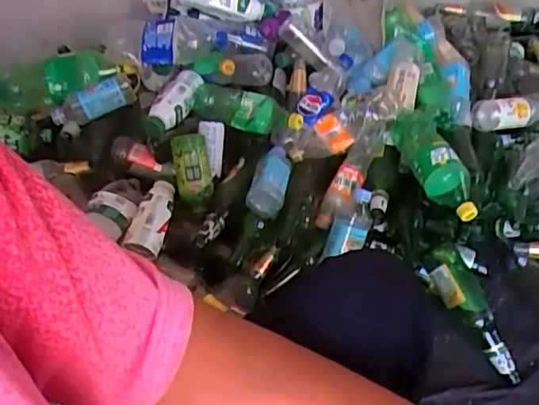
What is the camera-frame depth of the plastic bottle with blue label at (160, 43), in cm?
113.1
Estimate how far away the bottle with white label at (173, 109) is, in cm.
109.3
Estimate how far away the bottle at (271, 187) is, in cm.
103.3
